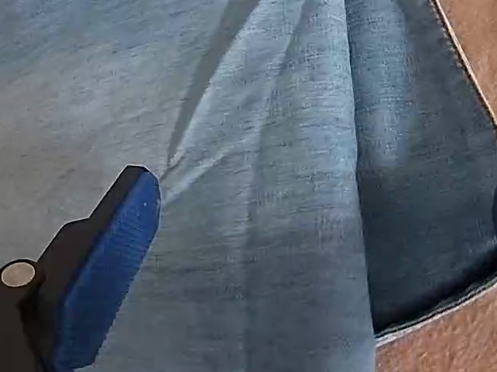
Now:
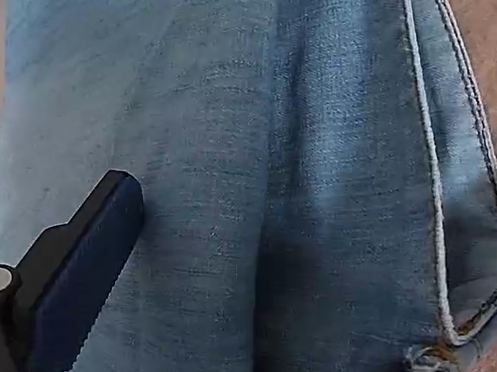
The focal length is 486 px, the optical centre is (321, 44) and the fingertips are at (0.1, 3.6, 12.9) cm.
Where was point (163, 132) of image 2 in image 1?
[244, 104]
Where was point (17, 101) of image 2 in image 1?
out of view
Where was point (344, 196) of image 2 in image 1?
[407, 156]
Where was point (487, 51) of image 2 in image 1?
[481, 61]
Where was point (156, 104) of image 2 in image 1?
[232, 86]
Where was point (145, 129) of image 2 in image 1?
[217, 105]
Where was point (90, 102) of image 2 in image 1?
[122, 89]
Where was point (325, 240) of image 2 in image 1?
[393, 189]
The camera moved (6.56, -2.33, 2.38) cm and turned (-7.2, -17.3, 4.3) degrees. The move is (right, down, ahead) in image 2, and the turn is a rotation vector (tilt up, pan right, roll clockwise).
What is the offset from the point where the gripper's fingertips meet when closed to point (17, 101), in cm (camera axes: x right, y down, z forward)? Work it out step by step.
In image 1: out of view, so can't triangulate
Estimated depth ≈ 22.5 cm
Right of the camera ≈ -16.5 cm
Down from the camera ≈ 3.1 cm
From the fingertips = (right, down, depth) - fingertips = (-16.5, 3.1, 22.5) - (0.1, 3.6, 12.9) = (-16.6, -0.5, 9.6) cm
Would closing now pinch that exact spot? no
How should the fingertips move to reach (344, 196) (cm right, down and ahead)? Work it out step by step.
In image 1: (407, 156)
Lens distortion: small
Corrected for the turn = (407, 156) rotated by (7.2, 17.3, -4.3) degrees = (575, 88)
Shift in x = 575 - 344 = 231 px
Pixels from centre = 575 - 321 = 254 px
Depth = (focal length × move right - pixels from centre × move ahead) / shift = (486 × 6.56 - 254 × 2.38) / 231 = (3188.16 - 604.52) / 231 = 2583.64 / 231 = 11.2 cm
Right of the camera = (x - centre x) × depth / focal length = (344 - 321) × 11.2 / 486 = 0.5 cm
Down from the camera = (y - centre y) × depth / focal length = (196 - 44) × 11.2 / 486 = 3.5 cm
From the fingertips = (right, down, depth) - fingertips = (0.5, 3.5, 11.2) - (0.1, 3.6, 12.9) = (0.4, -0.1, -1.7) cm
Would closing now pinch that exact spot? yes
